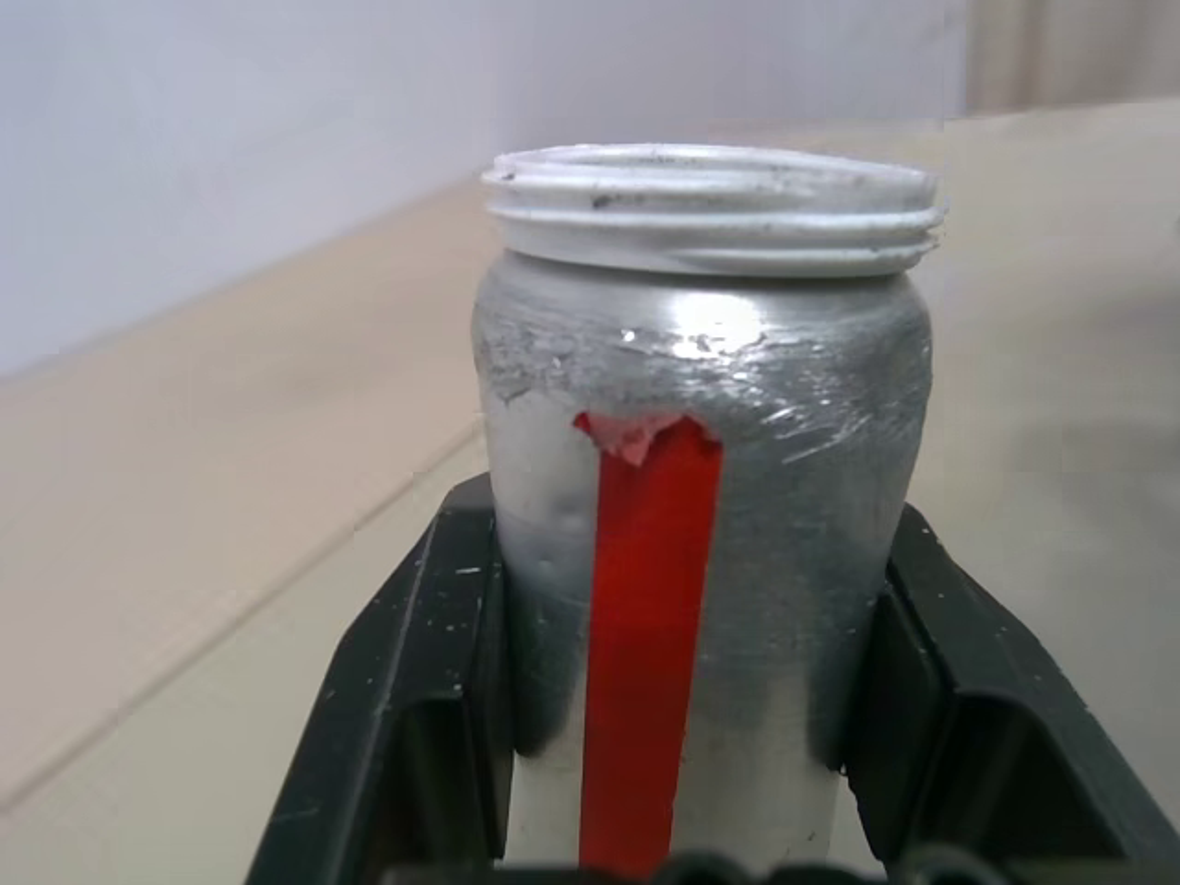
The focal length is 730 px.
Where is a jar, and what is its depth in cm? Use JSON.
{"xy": [703, 535], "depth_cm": 5.9}
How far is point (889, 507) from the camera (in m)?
0.064
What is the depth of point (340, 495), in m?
0.258
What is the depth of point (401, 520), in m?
0.245
